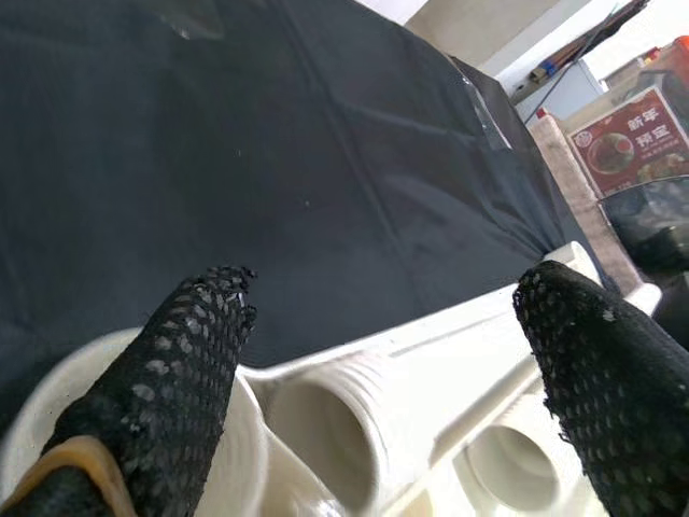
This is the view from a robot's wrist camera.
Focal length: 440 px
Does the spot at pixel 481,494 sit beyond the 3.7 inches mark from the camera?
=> yes
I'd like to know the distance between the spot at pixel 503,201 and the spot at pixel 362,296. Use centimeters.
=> 28.5 centimeters
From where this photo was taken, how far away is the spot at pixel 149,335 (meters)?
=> 0.068 meters
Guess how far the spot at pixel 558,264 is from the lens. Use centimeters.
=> 9.2 centimeters
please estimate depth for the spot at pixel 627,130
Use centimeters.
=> 97.6 centimeters
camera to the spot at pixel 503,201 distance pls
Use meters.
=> 0.456 meters
